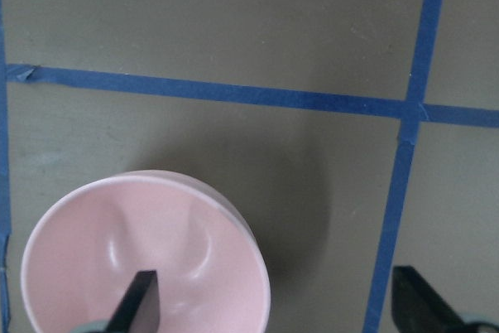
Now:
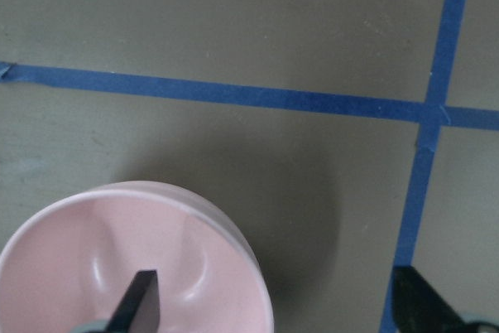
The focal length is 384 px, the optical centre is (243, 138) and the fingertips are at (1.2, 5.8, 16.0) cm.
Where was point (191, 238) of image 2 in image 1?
[197, 223]
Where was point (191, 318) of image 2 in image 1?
[196, 296]
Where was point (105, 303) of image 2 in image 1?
[119, 282]
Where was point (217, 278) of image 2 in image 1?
[220, 260]
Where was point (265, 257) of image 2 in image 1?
[264, 239]
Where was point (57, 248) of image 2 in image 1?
[77, 232]
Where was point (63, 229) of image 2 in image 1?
[83, 214]
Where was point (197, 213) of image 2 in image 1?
[203, 198]
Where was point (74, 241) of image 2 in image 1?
[92, 226]
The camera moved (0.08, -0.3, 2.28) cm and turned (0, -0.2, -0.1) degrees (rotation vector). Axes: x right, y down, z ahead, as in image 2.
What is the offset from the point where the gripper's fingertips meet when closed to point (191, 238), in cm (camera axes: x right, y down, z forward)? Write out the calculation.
In image 1: (197, 223)
Lens distortion: small
Corrected for the turn = (197, 223) rotated by (0, 0.2, 0.1) degrees = (198, 223)
Disparity in y = 223 − 238 = -15 px
Pixels from centre = 223 − 138 = 85 px
Depth = (focal length × move down − pixels from centre × move ahead) / disparity = (384 × (-0.3) − 85 × 2.28) / (-15) = (-115.2 − 193.8) / (-15) = -309 / (-15) = 20.6 cm
Right of the camera = (x − centre x) × depth / focal length = (191 − 243) × 20.6 / 384 = -2.8 cm
Down from the camera = (y − centre y) × depth / focal length = (238 − 138) × 20.6 / 384 = 5.4 cm
Offset = (right, down, depth) − fingertips = (-2.8, 5.4, 20.6) − (1.2, 5.8, 16.0) = (-4.0, -0.4, 4.6) cm
Would the fingertips close on that exact spot? no
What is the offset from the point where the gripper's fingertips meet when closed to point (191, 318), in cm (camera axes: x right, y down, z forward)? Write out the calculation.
In image 1: (196, 296)
Lens distortion: small
Corrected for the turn = (196, 296) rotated by (0, 0.2, 0.1) degrees = (197, 296)
Disparity in y = 296 − 318 = -22 px
Pixels from centre = 296 − 138 = 158 px
Depth = (focal length × move down − pixels from centre × move ahead) / disparity = (384 × (-0.3) − 158 × 2.28) / (-22) = (-115.2 − 360.24) / (-22) = -475.44 / (-22) = 21.6 cm
Right of the camera = (x − centre x) × depth / focal length = (191 − 243) × 21.6 / 384 = -2.9 cm
Down from the camera = (y − centre y) × depth / focal length = (318 − 138) × 21.6 / 384 = 10.1 cm
Offset = (right, down, depth) − fingertips = (-2.9, 10.1, 21.6) − (1.2, 5.8, 16.0) = (-4.1, 4.3, 5.6) cm
Would the fingertips close on that exact spot? no
